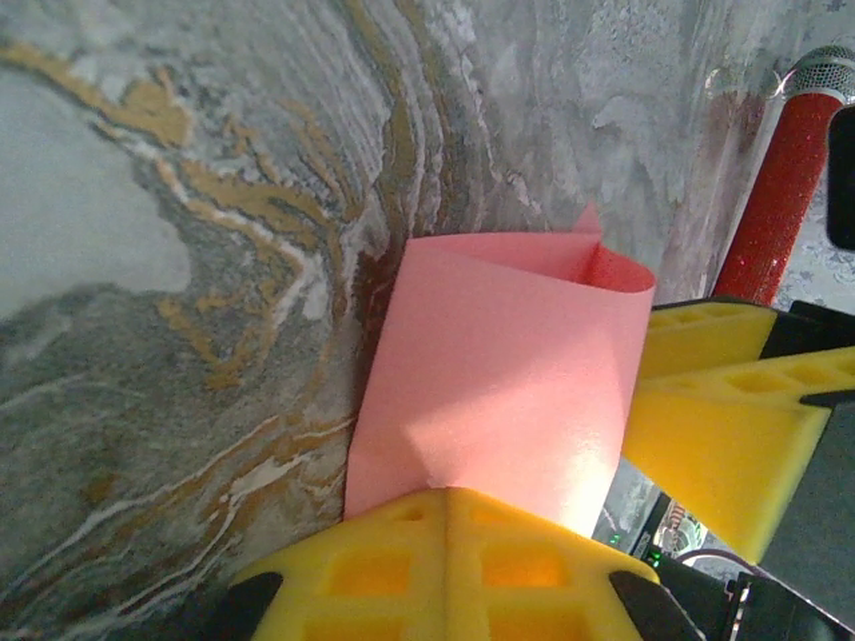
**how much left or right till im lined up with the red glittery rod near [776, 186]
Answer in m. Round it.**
0.24 metres to the right.

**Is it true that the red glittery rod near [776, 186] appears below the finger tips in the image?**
No.

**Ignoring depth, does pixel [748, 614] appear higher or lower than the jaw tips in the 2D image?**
Lower.

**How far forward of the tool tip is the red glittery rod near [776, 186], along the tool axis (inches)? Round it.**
12 inches.

